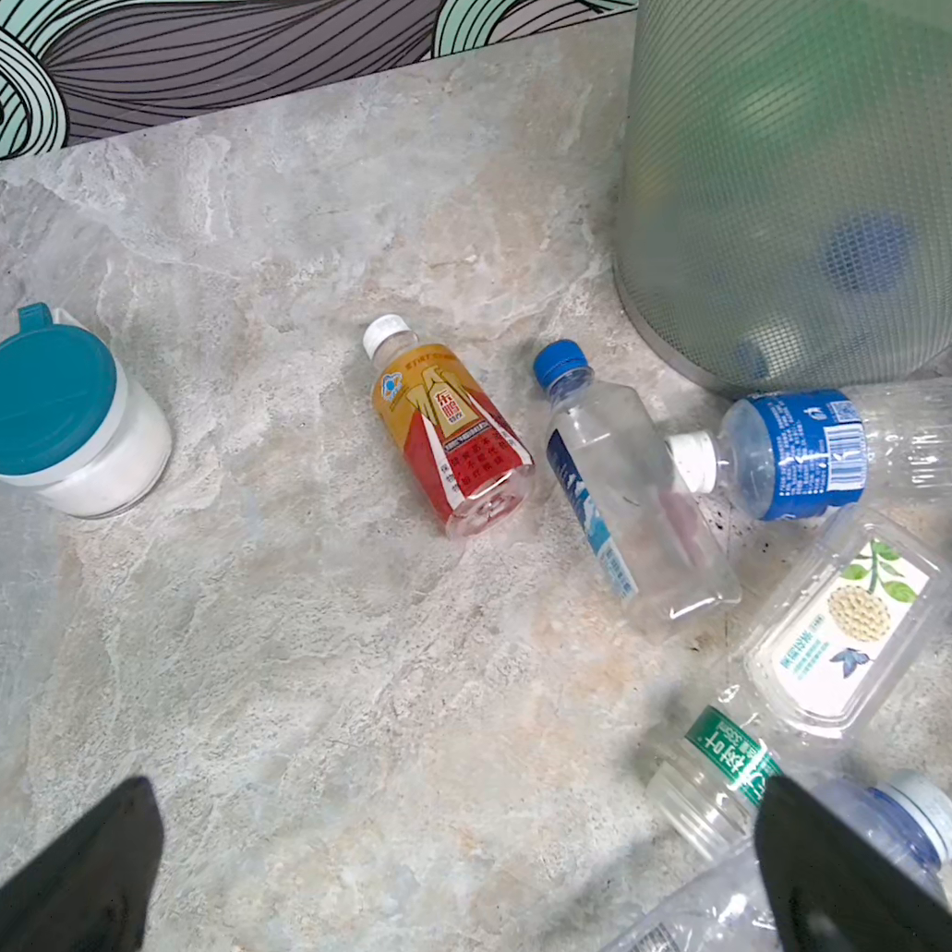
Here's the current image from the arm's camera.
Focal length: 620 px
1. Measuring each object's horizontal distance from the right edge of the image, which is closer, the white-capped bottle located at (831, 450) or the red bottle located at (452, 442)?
the white-capped bottle
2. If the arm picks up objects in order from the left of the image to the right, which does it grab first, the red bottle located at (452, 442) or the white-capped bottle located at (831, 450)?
the red bottle
